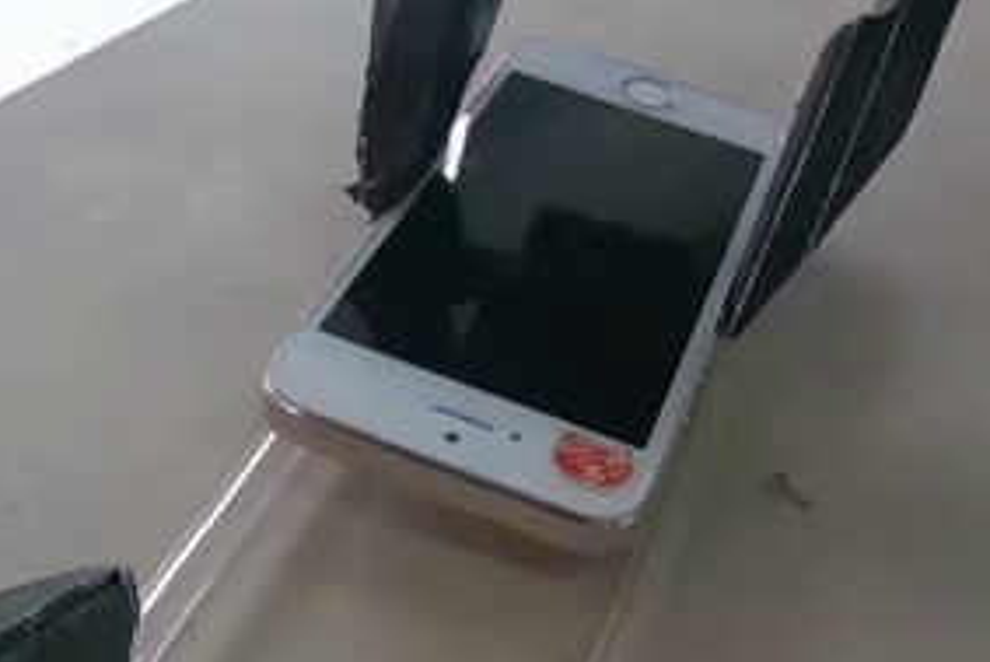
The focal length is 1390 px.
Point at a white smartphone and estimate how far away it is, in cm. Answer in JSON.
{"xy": [505, 355], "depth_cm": 20.5}
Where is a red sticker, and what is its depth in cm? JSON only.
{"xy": [589, 460], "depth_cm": 19.3}
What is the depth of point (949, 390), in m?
0.234
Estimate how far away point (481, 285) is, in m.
0.217
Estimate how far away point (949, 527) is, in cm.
20.9
